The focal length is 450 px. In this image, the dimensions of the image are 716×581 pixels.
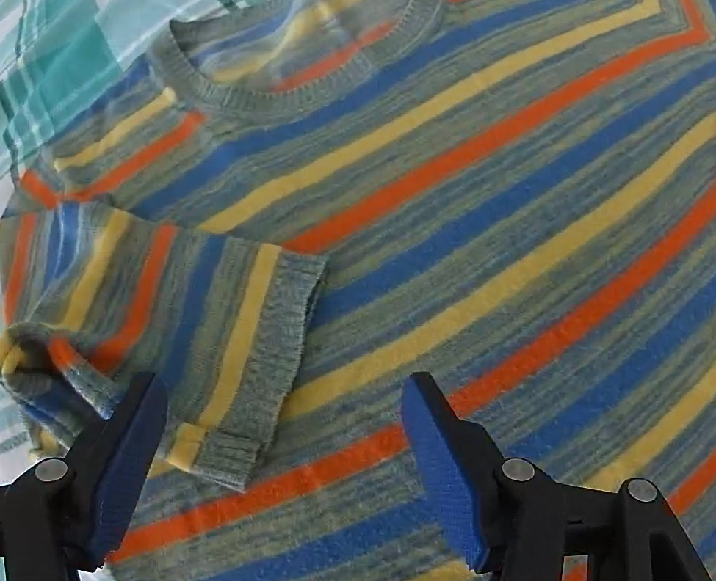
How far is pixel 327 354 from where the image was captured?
0.156 meters

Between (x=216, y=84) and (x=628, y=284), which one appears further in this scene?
(x=216, y=84)

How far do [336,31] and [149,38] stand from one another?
121mm

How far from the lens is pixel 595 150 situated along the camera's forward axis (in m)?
0.161

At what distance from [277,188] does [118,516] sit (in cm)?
13.8

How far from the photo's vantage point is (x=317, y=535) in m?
0.136

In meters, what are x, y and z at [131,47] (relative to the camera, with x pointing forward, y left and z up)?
(0.222, 0.134, 0.150)

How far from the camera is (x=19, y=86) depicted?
0.231 meters

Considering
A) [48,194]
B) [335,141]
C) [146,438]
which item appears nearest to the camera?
[146,438]

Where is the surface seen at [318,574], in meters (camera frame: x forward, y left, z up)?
(0.131, 0.009, -0.096)

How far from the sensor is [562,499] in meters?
0.072

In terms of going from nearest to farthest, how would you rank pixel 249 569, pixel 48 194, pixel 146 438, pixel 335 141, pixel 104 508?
pixel 104 508 → pixel 146 438 → pixel 249 569 → pixel 335 141 → pixel 48 194

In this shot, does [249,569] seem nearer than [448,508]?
No

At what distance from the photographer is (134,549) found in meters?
0.139

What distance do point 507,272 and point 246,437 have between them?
0.106 meters

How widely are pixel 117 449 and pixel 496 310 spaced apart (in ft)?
0.398

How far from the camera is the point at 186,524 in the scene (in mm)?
141

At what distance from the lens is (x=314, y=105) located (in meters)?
0.187

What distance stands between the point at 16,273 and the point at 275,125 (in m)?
0.157

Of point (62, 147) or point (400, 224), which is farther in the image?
point (62, 147)

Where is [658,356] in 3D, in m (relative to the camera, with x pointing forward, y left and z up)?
(0.135, -0.109, -0.024)

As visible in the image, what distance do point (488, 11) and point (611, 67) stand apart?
0.220ft

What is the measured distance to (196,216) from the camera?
0.181 m
